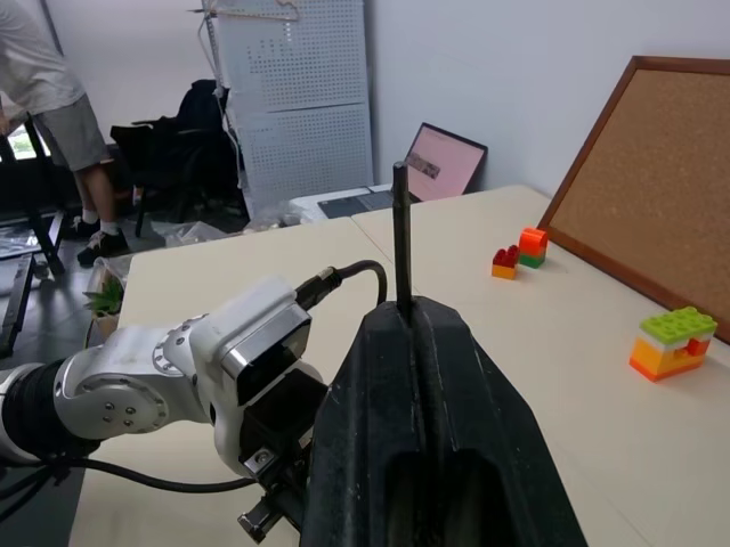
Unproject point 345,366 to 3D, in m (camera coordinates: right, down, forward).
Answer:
(-0.002, 0.016, 0.078)

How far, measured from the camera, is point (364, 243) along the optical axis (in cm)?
74.3

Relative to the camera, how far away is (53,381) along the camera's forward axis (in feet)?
0.91

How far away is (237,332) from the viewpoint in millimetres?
190

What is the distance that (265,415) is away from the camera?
222 mm

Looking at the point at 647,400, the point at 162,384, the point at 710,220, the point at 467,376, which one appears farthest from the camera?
the point at 710,220

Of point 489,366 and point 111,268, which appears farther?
point 111,268

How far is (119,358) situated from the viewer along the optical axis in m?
0.27

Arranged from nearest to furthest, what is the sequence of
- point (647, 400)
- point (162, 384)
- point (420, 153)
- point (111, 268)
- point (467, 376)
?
1. point (467, 376)
2. point (162, 384)
3. point (647, 400)
4. point (111, 268)
5. point (420, 153)

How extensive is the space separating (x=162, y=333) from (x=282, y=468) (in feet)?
0.39

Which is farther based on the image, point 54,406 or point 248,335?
point 54,406

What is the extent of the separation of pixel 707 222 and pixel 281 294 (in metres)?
0.56

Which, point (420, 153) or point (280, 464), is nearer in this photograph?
point (280, 464)

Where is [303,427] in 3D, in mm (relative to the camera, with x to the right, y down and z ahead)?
(-27, 76, 224)

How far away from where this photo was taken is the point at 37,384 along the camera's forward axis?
277mm

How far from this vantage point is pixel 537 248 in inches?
25.05

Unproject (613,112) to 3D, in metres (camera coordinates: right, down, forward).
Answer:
(0.380, -0.241, 0.671)

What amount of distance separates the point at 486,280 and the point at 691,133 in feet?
1.03

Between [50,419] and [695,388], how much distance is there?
54.0cm

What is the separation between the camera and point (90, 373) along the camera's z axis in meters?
0.27

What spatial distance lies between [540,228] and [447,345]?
73.3 cm

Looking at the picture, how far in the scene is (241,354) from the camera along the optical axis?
0.18 meters

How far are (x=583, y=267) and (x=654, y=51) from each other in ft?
1.14
